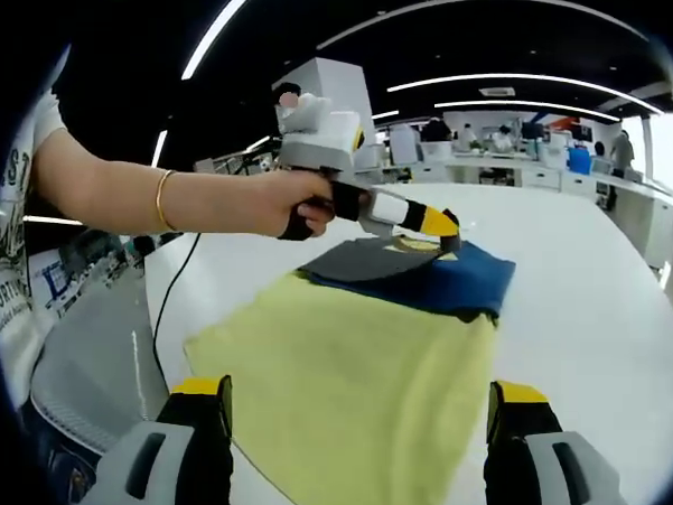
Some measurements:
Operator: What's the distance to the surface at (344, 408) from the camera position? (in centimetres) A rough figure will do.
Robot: 17
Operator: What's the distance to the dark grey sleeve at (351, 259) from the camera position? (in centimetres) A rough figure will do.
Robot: 42
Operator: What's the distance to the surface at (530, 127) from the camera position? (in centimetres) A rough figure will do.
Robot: 357
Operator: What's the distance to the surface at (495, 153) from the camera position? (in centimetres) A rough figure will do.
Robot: 390
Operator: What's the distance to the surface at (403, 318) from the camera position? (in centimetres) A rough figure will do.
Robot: 26
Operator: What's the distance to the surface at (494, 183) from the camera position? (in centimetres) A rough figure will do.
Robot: 380
